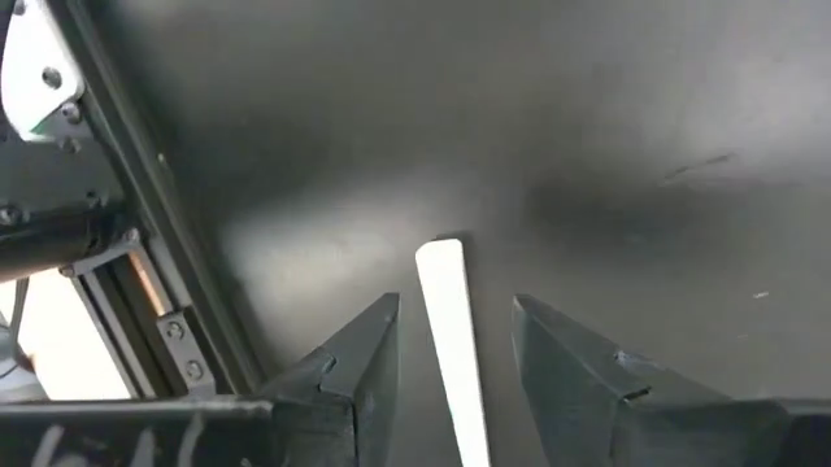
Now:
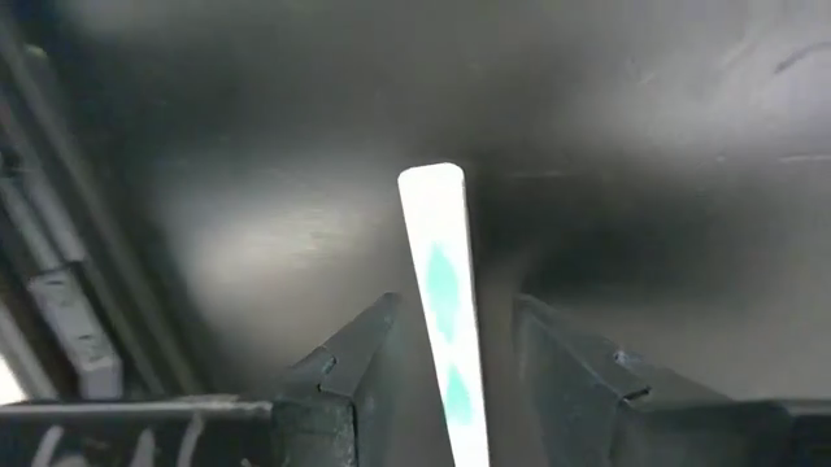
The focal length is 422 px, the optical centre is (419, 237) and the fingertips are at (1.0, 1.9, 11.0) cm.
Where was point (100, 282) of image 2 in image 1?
[202, 321]
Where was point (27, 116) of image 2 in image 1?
[155, 205]
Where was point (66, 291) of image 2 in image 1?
[180, 328]
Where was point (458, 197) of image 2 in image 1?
[459, 261]
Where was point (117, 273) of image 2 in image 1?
[212, 315]
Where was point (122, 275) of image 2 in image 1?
[216, 317]
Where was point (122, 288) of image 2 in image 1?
[216, 326]
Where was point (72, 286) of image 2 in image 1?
[183, 324]
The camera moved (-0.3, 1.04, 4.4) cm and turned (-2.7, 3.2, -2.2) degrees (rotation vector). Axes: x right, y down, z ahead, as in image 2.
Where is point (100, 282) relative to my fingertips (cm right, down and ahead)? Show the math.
Match in image 1: (202, 321)
Lens distortion: small
With the camera's turn undone = (202, 321) rotated by (2.7, -3.2, 2.2) degrees = (170, 294)
Parallax in x = 170 − 100 = 70 px
Pixels from centre = 170 − 419 = -249 px
Depth = (focal length × move right − pixels from centre × move ahead) / parallax = (422 × (-0.3) − (-249) × 4.4) / 70 = (-126.6 − (-1095.6)) / 70 = 969 / 70 = 13.8 cm
Right of the camera = (x − centre x) × depth / focal length = (100 − 419) × 13.8 / 422 = -10.4 cm
Down from the camera = (y − centre y) × depth / focal length = (282 − 237) × 13.8 / 422 = 1.5 cm
Offset = (right, down, depth) − fingertips = (-10.4, 1.5, 13.8) − (1.0, 1.9, 11.0) = (-11.4, -0.4, 2.8) cm
Would closing now pinch that exact spot? no
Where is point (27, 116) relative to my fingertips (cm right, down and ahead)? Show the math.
Match in image 1: (155, 205)
Lens distortion: small
With the camera's turn undone = (155, 205) rotated by (2.7, -3.2, 2.2) degrees = (121, 172)
Parallax in x = 121 − 27 = 94 px
Pixels from centre = 121 − 419 = -298 px
Depth = (focal length × move right − pixels from centre × move ahead) / parallax = (422 × (-0.3) − (-298) × 4.4) / 94 = (-126.6 − (-1311.2)) / 94 = 1184.6 / 94 = 12.6 cm
Right of the camera = (x − centre x) × depth / focal length = (27 − 419) × 12.6 / 422 = -11.7 cm
Down from the camera = (y − centre y) × depth / focal length = (116 − 237) × 12.6 / 422 = -3.6 cm
Offset = (right, down, depth) − fingertips = (-11.7, -3.6, 12.6) − (1.0, 1.9, 11.0) = (-12.7, -5.5, 1.6) cm
Would closing now pinch that exact spot? no
